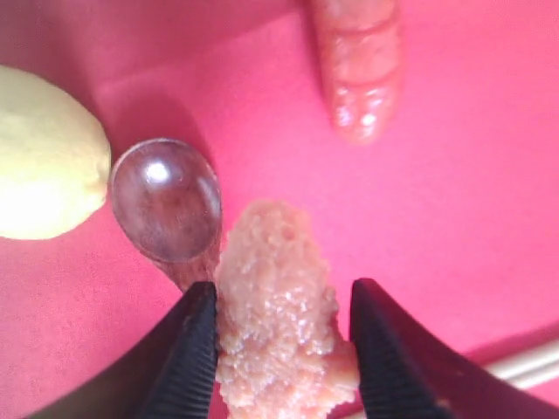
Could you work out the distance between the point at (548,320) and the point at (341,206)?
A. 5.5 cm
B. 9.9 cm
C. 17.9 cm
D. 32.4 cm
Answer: B
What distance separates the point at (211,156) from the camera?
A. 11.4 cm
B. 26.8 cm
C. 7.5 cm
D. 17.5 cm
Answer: D
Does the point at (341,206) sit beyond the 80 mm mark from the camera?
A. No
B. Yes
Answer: B
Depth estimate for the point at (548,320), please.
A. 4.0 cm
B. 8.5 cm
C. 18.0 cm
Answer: C
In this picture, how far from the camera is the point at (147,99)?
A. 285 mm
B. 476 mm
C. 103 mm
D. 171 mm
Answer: D
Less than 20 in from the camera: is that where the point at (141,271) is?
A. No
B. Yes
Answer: B
